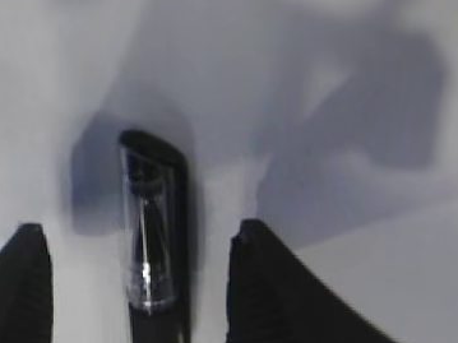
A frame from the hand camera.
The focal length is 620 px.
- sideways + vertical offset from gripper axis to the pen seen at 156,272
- 4 millimeters to the right, then 9 millimeters down
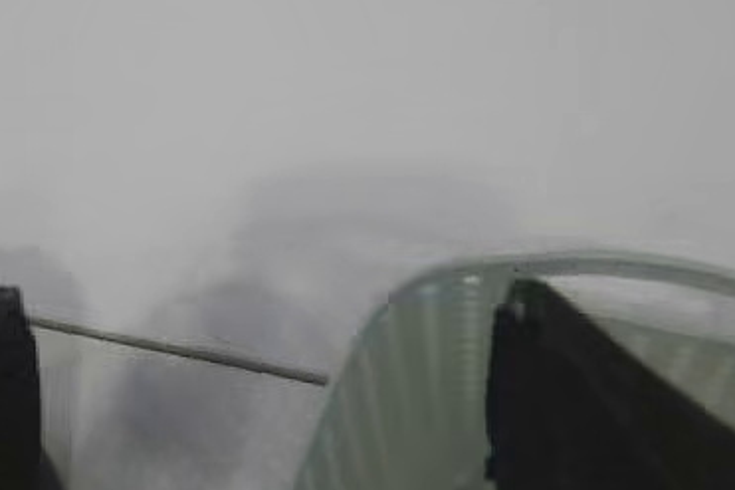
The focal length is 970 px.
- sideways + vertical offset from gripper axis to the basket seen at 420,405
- 48 millimeters to the right, then 118 millimeters down
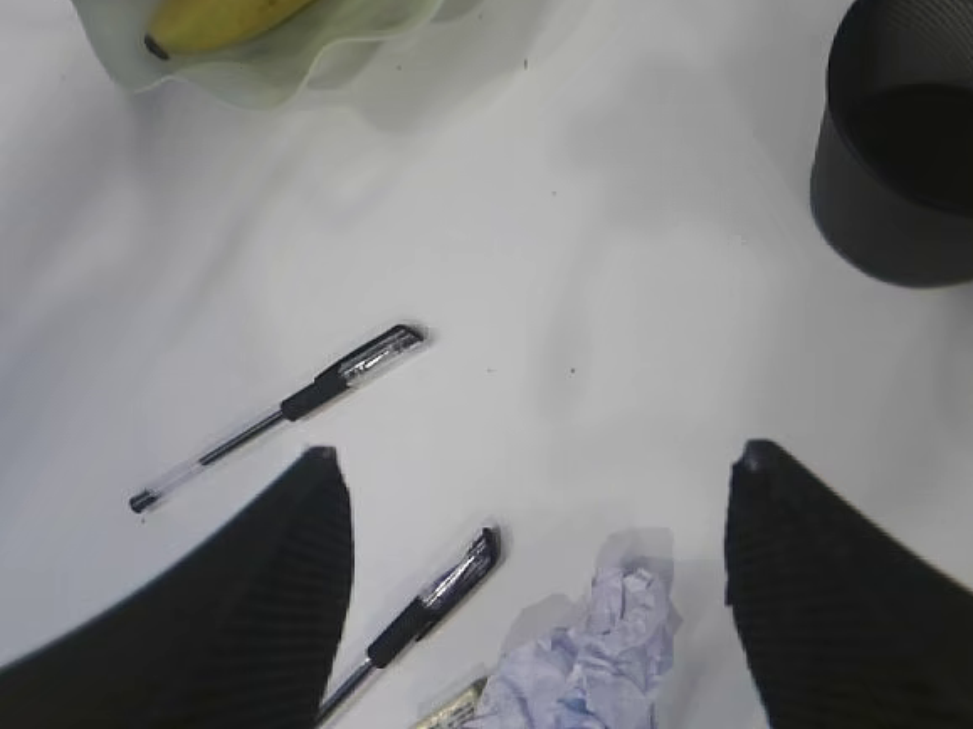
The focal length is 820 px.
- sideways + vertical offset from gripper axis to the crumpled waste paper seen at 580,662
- 16 millimeters to the right, then 147 millimeters down
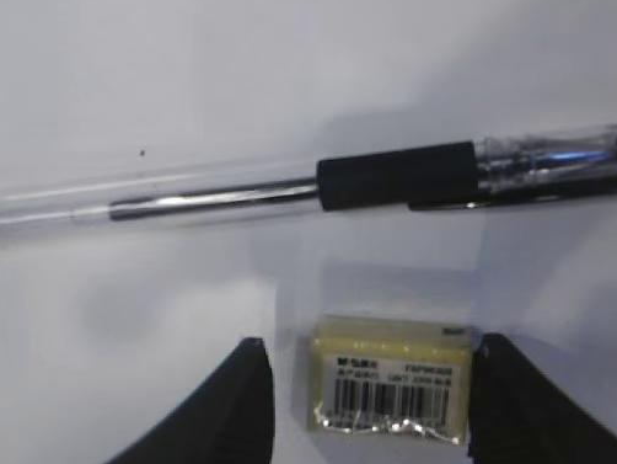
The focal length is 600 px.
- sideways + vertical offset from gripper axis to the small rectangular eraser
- 4 millimeters to the right, then 2 millimeters down
